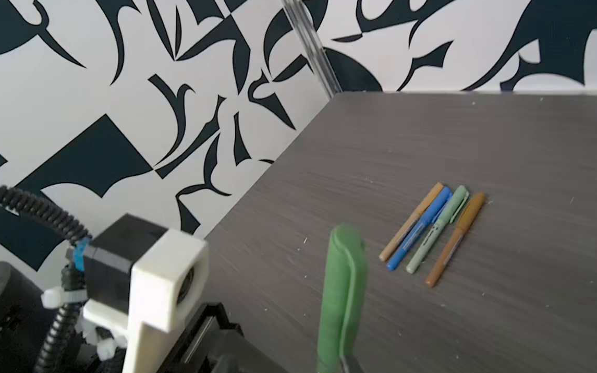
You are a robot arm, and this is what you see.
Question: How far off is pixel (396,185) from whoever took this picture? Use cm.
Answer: About 56 centimetres from the camera.

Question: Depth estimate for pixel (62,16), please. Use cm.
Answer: Estimated at 57 centimetres.

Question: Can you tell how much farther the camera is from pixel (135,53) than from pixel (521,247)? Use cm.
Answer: That's about 25 centimetres.

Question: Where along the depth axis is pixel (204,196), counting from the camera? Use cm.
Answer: I'd estimate 80 centimetres.

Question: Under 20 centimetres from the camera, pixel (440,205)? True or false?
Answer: false

